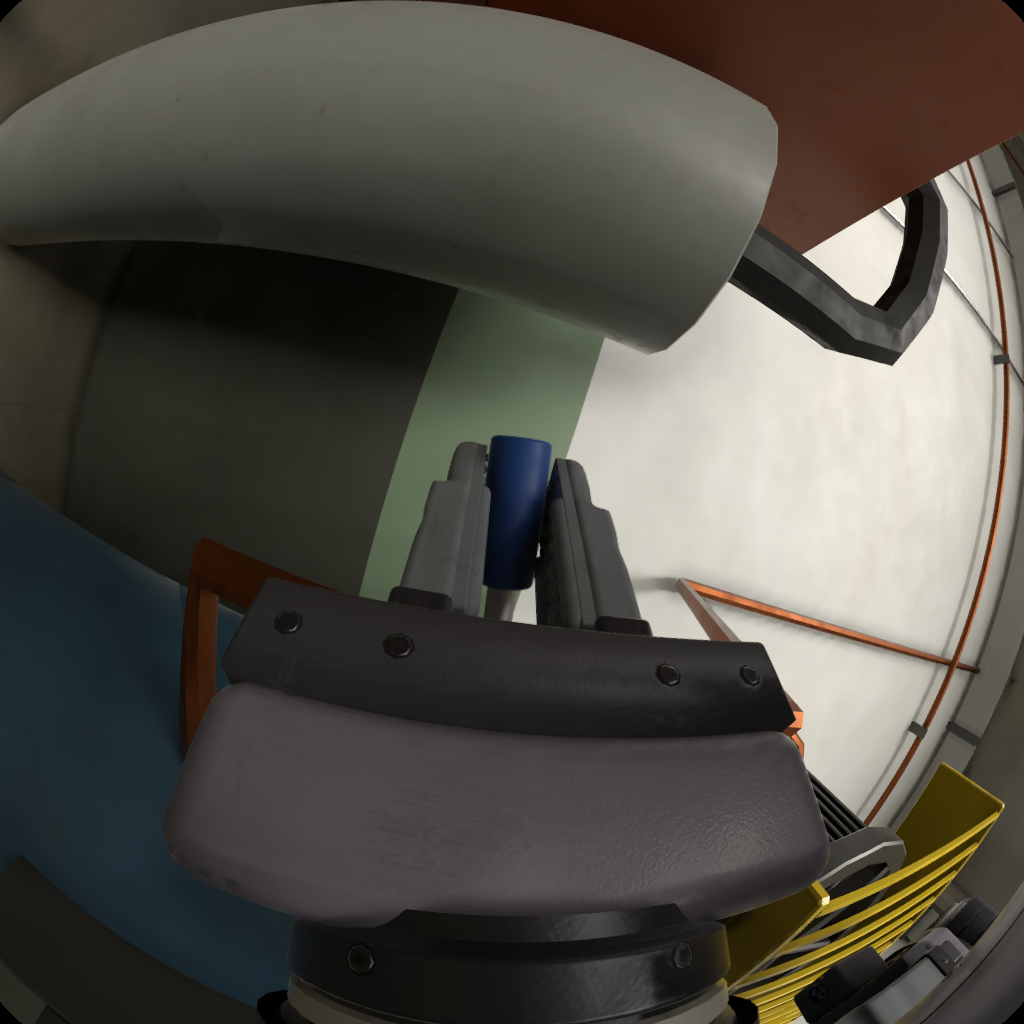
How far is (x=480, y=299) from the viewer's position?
728 millimetres

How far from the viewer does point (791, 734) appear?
20.7 centimetres

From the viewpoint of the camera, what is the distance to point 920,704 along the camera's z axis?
0.95m

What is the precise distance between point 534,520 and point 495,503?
0.01 m

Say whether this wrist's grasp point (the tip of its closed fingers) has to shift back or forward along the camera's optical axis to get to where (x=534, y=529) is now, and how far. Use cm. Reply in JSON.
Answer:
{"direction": "back", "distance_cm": 2.2}

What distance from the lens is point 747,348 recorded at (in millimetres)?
772

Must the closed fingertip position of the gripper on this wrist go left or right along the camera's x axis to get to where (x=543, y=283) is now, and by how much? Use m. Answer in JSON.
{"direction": "right", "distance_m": 0.026}

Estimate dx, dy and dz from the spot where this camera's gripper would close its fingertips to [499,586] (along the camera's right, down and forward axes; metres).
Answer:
(-0.005, 0.033, -0.023)

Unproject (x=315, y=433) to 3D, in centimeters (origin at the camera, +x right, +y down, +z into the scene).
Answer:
(-36.7, -14.7, 73.2)

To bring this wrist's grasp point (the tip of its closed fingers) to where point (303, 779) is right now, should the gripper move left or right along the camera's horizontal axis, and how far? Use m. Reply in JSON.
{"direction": "left", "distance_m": 0.025}

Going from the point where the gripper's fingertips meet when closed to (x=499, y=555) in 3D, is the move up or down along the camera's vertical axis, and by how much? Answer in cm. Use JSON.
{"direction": "down", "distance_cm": 2.3}

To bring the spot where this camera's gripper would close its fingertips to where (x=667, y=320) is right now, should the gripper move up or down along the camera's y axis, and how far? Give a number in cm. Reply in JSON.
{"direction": "up", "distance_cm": 15.1}

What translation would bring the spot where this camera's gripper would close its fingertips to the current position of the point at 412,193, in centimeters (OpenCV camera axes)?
(-7.7, -23.4, 10.4)

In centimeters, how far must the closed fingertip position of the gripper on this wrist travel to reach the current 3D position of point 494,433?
61.8

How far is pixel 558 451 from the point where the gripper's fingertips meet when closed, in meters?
0.63

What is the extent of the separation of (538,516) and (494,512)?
0.01 metres

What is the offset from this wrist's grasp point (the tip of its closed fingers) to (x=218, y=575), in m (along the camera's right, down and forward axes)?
(-0.140, 0.040, 0.015)

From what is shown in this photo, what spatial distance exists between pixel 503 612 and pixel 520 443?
0.05m

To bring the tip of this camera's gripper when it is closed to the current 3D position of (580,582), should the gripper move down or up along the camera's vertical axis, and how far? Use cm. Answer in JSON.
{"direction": "down", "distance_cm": 2.6}

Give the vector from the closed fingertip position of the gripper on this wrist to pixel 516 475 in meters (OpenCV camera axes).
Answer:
(0.001, -0.001, -0.026)
